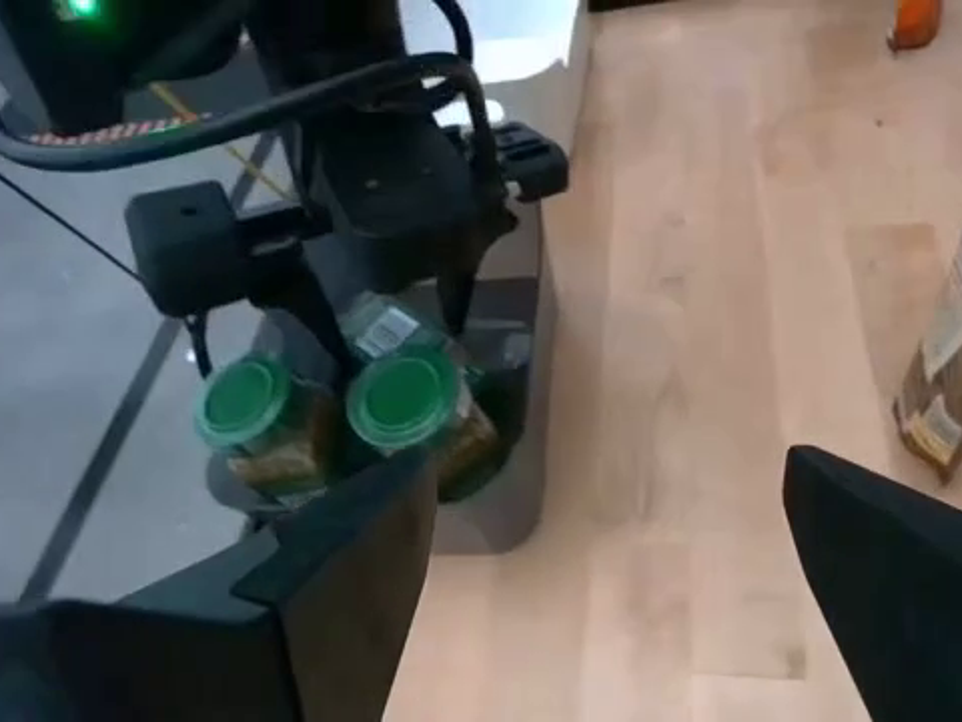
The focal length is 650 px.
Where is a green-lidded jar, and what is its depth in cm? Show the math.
Pixel: (409, 404)
Opposite edges: (379, 360), (458, 478)
Size in the image = sqrt((458 - 379)**2 + (478 - 360)**2) = 142 px
Physical size ~ 5.5 cm
Depth = focal length * physical size / size in the image = 650 * 5.5 / 142 = 25.2 cm
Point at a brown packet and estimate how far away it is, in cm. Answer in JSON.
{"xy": [960, 368], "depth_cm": 24.5}
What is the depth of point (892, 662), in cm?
7.8
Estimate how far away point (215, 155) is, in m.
2.091
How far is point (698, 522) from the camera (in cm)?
30.7
